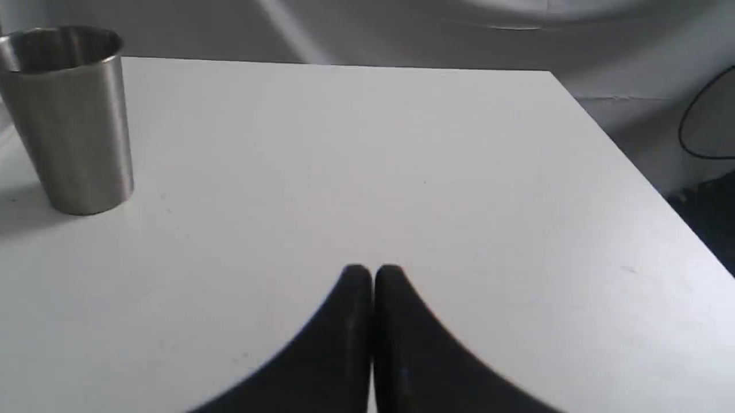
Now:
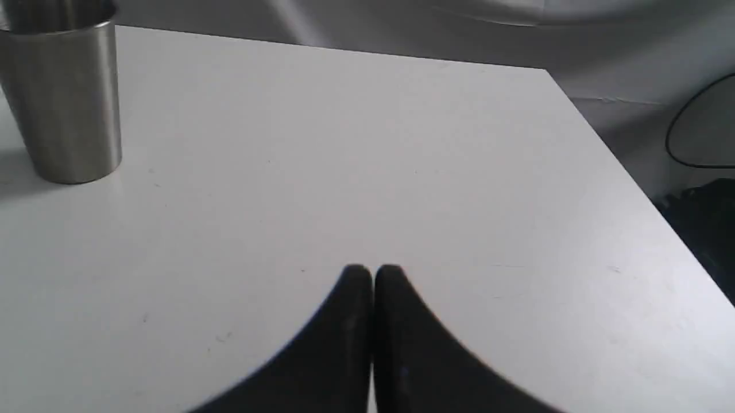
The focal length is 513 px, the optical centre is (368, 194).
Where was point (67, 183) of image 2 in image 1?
[82, 214]
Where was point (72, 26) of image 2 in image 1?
[80, 62]
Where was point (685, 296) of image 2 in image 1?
[702, 294]
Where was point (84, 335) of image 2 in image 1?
[103, 364]
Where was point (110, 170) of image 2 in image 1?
[124, 198]
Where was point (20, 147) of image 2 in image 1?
[35, 182]
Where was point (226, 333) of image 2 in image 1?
[242, 354]
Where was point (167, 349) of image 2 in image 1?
[185, 373]
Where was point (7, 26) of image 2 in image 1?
[16, 67]
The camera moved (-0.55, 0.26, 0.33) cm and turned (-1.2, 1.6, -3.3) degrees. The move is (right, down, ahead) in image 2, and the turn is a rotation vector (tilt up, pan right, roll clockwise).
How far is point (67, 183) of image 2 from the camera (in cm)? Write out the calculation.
Match in image 1: (82, 214)
Lens distortion: small
Corrected for the turn = (82, 214) rotated by (1.2, -1.6, 3.3) degrees = (63, 186)
Parallax in x = 63 - 67 = -4 px, too small to triangulate
Depth ≈ 37.3 cm
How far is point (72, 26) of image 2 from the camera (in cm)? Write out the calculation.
Match in image 1: (80, 62)
Lens distortion: small
Corrected for the turn = (80, 62) rotated by (1.2, -1.6, 3.3) degrees = (68, 31)
Parallax in y = 31 - 26 = 5 px, too small to triangulate
Depth ≈ 37.6 cm
